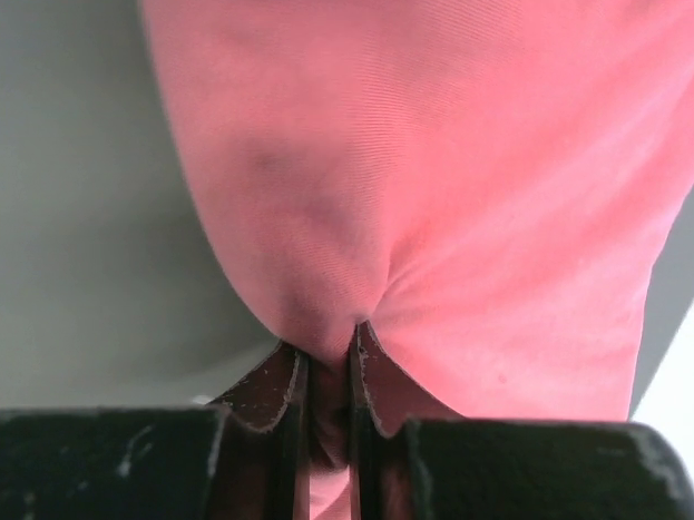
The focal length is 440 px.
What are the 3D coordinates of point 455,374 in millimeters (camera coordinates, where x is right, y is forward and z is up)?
(46, 187, -49)

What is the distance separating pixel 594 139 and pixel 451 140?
0.233 ft

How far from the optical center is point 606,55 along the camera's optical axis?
0.543ft

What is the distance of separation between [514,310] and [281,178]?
0.408ft

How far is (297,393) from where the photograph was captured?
0.277 feet

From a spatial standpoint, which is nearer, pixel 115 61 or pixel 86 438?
pixel 86 438

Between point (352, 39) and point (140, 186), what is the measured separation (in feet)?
0.225

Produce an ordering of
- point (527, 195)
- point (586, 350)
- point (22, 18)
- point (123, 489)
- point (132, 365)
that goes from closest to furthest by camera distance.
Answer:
point (123, 489) < point (22, 18) < point (132, 365) < point (527, 195) < point (586, 350)

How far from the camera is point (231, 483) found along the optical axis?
0.030 metres

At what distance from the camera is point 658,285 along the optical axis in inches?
12.08

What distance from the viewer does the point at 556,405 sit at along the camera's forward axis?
9.08 inches

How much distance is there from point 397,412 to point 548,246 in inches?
5.76

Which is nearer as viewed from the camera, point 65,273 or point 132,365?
point 65,273

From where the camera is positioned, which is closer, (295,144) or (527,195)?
(295,144)

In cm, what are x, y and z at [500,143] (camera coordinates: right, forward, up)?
(5.5, 15.8, 4.2)

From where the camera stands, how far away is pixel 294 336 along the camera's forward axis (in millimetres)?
123

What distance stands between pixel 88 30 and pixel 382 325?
0.117 m

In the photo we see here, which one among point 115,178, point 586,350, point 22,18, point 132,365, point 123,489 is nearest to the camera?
point 123,489

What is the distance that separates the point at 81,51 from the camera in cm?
9.0

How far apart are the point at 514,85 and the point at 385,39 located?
53mm

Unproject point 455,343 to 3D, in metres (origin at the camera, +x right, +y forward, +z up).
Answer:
(0.045, 0.180, -0.035)

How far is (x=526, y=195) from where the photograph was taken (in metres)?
0.170

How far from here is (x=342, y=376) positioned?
9.1 centimetres
